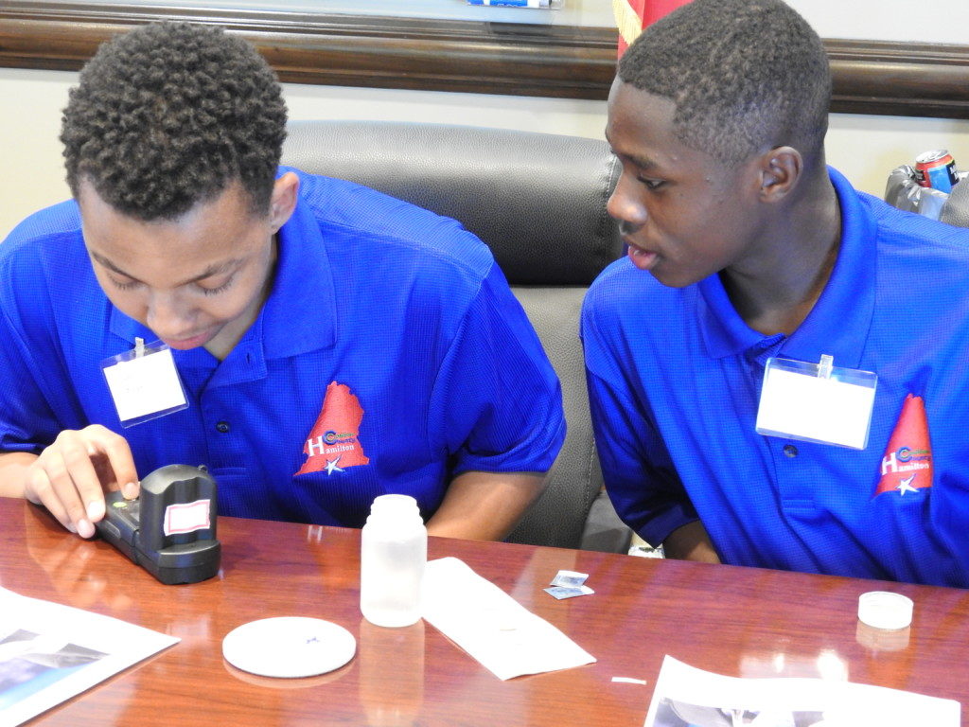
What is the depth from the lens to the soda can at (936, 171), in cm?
204.7
